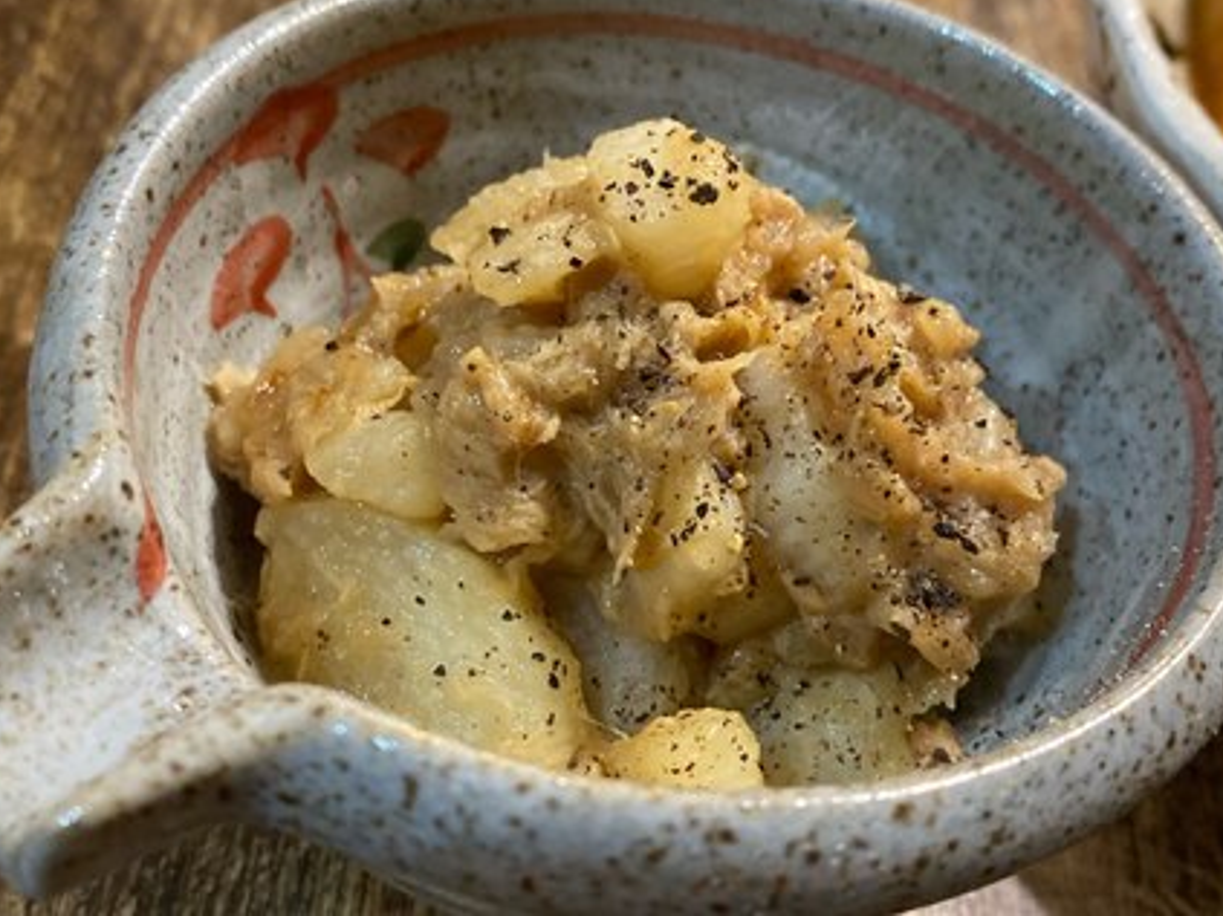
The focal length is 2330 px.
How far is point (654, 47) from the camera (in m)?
0.247
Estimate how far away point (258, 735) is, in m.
0.171
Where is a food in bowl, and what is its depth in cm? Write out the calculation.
Pixel: (640, 484)
Edges: (212, 431), (1050, 530)
Apparent span = √((1050 - 212)² + (530 - 431)²) = 844 px
Real span ≈ 7.5 cm
Distance = focal length × real span / apparent span = 2330 × 7.5 / 844 = 20.7 cm
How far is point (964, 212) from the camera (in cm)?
24.3
